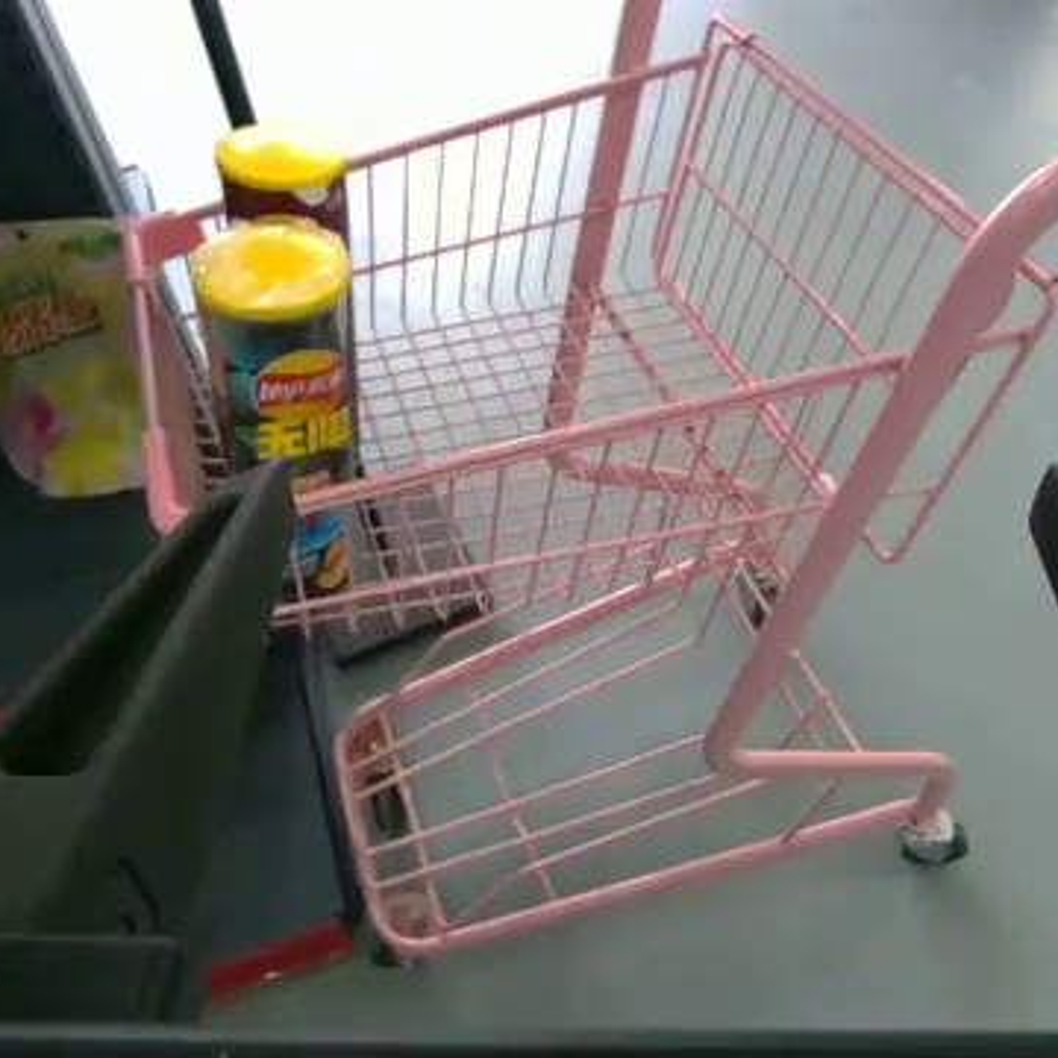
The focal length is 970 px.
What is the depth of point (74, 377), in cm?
70.8
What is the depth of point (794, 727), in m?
1.180
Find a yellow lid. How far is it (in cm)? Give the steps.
Location: (271, 268)
Edge pixels: (195, 270), (348, 270)
Apparent size = 348 - 195 = 153 px
True size ≈ 6.6 cm
Depth = focal length * true size / apparent size = 970 * 6.6 / 153 = 41.8 cm
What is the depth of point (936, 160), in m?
2.172
